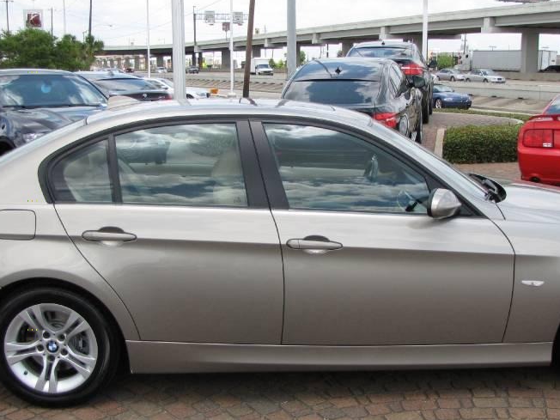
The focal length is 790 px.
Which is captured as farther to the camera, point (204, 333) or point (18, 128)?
point (18, 128)

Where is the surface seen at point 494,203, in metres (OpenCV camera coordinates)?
(1.17, -0.03, 4.29)

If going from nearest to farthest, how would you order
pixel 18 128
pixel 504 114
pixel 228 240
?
1. pixel 228 240
2. pixel 18 128
3. pixel 504 114

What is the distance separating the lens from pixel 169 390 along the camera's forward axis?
14.4 ft

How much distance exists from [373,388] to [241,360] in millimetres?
796

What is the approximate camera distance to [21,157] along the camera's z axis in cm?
425

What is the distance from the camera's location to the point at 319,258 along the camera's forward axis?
157 inches

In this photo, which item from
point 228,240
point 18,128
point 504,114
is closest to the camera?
point 228,240

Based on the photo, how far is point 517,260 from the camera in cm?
408

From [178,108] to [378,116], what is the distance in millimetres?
6362

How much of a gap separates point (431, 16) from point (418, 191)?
79.5 meters

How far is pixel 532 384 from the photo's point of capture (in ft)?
14.5

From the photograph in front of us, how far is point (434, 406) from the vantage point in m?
4.14

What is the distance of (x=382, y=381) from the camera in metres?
4.47

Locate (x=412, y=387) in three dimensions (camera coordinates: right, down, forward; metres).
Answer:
(0.74, 1.00, 4.39)

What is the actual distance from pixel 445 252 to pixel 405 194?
38 centimetres

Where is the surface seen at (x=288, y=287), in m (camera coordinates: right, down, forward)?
(0.04, 0.39, 3.99)

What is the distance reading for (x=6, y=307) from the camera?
13.2ft

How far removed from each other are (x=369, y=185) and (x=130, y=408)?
68.1 inches

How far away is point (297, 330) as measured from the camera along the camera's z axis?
4.06 m

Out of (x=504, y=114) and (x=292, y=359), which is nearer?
(x=292, y=359)

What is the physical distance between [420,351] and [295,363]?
0.66m
